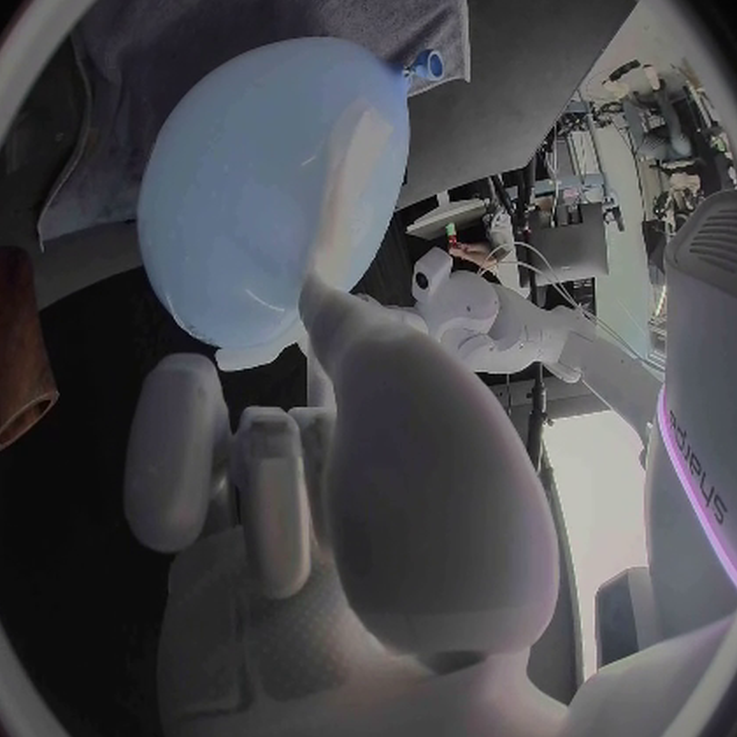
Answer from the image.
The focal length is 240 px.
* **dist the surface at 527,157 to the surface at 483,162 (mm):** 114
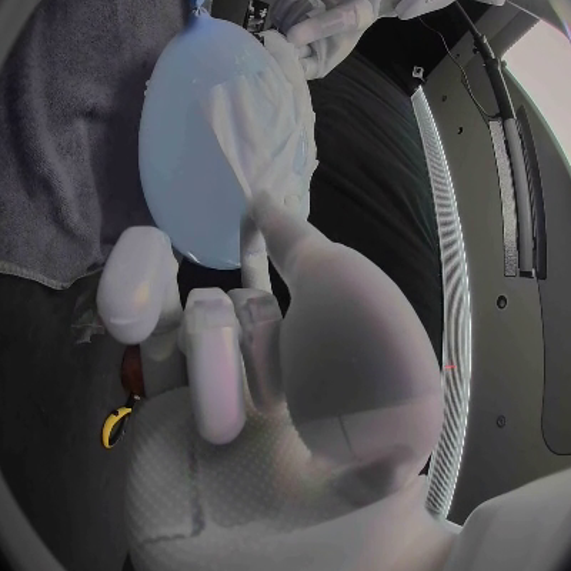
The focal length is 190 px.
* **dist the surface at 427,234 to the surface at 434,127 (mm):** 1119
